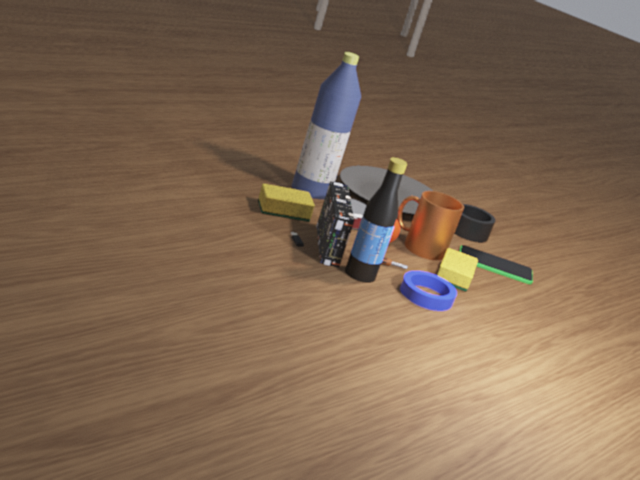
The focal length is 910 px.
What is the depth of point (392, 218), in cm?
160.6
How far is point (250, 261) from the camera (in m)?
1.602
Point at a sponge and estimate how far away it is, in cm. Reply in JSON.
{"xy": [457, 269], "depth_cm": 173.9}
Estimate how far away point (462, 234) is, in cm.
198.3
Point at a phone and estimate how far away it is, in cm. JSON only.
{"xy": [499, 265], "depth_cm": 188.5}
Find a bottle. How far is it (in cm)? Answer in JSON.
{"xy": [328, 129], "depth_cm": 188.5}
